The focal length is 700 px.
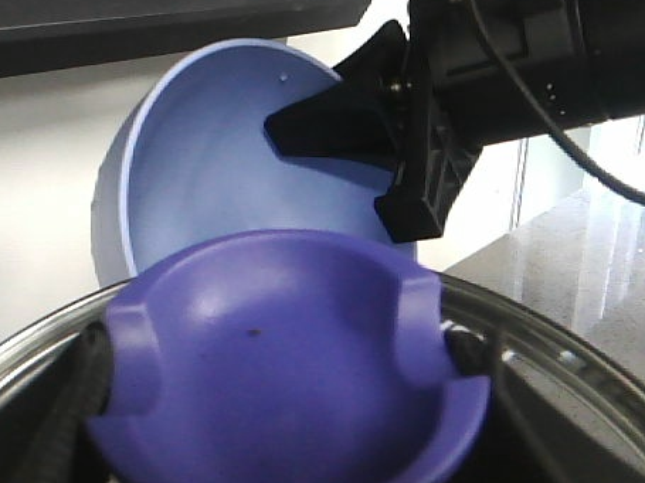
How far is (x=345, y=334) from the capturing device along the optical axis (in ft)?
0.403

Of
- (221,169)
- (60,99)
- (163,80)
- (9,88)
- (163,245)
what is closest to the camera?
(163,80)

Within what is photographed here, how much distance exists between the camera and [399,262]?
5.07 inches

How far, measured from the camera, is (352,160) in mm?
329

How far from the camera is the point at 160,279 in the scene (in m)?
0.123

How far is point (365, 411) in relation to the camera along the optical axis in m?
0.111

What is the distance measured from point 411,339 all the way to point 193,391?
3.6 cm

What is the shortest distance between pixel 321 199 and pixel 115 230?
136 mm

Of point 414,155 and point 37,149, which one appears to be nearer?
point 414,155

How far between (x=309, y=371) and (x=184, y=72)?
0.171m

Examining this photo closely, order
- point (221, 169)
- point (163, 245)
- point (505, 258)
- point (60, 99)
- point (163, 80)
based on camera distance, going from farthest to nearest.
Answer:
point (505, 258)
point (60, 99)
point (221, 169)
point (163, 245)
point (163, 80)

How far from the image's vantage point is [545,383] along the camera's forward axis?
6.89 inches

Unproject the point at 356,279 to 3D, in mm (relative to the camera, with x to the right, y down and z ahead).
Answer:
(6, 7, 128)

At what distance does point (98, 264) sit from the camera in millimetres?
240

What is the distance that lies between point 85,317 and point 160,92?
94mm

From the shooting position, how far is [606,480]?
0.077 metres

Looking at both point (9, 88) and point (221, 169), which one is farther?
point (9, 88)

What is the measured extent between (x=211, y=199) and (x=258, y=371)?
207 millimetres

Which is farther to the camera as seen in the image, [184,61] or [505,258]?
[505,258]

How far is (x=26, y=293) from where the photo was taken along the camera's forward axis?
0.414 m

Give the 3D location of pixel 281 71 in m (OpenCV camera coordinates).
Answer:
(-0.018, -0.075, 0.303)

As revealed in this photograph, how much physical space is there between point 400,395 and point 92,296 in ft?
0.347

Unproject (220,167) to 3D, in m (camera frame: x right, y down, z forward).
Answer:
(-0.047, -0.034, 0.319)
